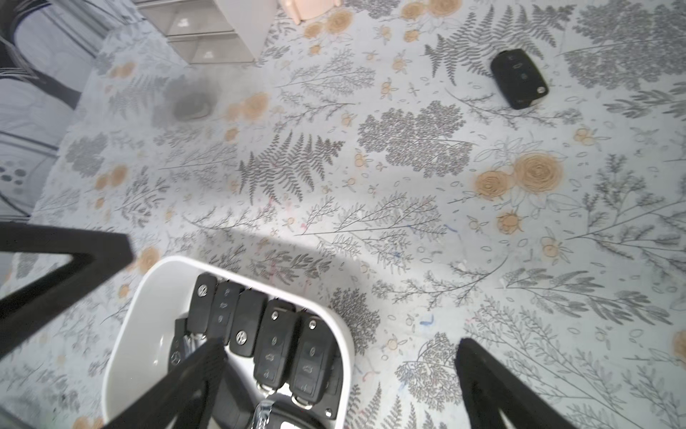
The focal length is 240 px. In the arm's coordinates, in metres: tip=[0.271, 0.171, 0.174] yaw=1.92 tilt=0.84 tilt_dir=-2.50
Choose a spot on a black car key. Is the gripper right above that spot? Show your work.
Black car key: pixel (253, 300)
Where the gripper would land: (388, 322)
Gap right in the image ≈ -0.147 m
Gap up in the image ≈ 0.018 m
Image right, in the arm's axes = (cos(yaw), sin(yaw)) = (cos(1.92), sin(1.92)) = (-0.342, 0.940)
Image up, in the arm's axes = (-sin(yaw), cos(yaw)) = (-0.940, -0.342)
Move = gap right * image right + gap up * image up = -0.147 * (-0.342, 0.940) + 0.018 * (-0.940, -0.342) = (0.033, -0.144) m
Goal = tip + move = (0.271, 0.171) + (0.033, -0.144) = (0.304, 0.027) m
Distance to move = sqrt(0.033^2 + (-0.144)^2) = 0.148 m
Lined up (within 0.02 m)? 0.148 >= 0.02, so no
